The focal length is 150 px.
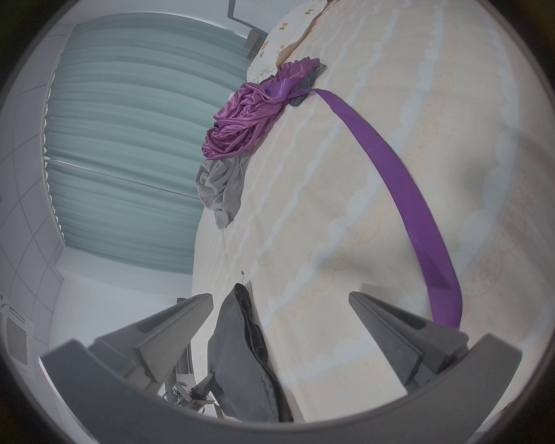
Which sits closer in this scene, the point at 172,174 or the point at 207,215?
the point at 207,215

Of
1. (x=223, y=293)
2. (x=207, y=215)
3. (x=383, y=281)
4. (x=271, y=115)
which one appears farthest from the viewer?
(x=207, y=215)

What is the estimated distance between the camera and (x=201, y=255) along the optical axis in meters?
0.826

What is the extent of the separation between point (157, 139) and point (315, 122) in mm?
1652

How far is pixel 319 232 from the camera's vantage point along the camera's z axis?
0.136 metres

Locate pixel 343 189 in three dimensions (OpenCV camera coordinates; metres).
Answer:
(0.058, -0.029, 0.122)

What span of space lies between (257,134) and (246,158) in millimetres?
101

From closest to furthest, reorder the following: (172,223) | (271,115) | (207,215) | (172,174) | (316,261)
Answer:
(316,261), (271,115), (207,215), (172,174), (172,223)

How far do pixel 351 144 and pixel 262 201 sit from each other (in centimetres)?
16.7

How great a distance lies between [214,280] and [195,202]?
4.955 ft

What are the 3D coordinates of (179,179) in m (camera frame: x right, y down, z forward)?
(-1.065, -0.461, 1.423)

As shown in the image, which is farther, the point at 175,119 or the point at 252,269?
the point at 175,119

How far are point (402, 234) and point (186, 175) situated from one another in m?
1.790

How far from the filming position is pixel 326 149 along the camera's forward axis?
5.85 inches

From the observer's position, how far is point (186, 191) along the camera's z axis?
153.2cm

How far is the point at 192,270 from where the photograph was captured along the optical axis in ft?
7.898

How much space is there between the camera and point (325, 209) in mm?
135

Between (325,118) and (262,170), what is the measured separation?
6.29 inches

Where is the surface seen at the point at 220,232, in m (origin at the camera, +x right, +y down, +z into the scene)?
(-0.193, 0.035, 0.486)

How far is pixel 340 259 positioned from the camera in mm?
111

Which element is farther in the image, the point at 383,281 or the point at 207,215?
the point at 207,215

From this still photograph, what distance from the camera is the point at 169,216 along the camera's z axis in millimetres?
1655

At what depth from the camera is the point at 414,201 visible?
7.1cm
